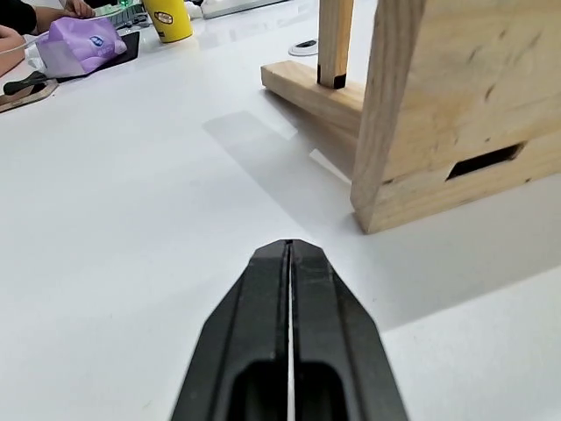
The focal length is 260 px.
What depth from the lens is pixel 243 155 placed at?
21.9 cm

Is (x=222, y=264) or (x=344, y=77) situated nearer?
(x=222, y=264)

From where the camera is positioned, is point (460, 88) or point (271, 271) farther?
point (460, 88)

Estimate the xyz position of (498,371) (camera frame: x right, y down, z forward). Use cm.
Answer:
(7.8, 5.2, 9.7)

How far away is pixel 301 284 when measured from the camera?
0.234 feet

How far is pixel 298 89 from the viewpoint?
0.215 m

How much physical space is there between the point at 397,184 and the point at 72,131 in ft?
1.232

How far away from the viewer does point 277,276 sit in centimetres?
7.4

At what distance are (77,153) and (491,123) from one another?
1.125ft

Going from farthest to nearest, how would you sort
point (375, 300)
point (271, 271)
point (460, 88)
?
point (375, 300)
point (460, 88)
point (271, 271)

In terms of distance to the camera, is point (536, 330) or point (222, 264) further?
point (222, 264)

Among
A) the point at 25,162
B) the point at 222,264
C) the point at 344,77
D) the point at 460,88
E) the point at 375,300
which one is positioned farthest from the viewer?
the point at 25,162

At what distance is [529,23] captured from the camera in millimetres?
86

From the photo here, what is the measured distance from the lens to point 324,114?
0.595 ft

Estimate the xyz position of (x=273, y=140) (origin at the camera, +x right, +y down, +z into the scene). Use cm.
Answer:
(-1.1, -7.5, 22.6)

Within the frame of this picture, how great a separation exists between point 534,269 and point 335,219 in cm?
9.4

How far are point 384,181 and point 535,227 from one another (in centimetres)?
8.6

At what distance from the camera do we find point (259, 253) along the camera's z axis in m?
0.087

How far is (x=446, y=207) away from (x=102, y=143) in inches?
12.53

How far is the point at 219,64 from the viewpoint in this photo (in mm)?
388

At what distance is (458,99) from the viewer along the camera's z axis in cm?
10.0

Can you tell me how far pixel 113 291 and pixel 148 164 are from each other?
0.128 metres

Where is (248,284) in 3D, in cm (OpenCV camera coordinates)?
(-1.0, 1.5, 7.2)
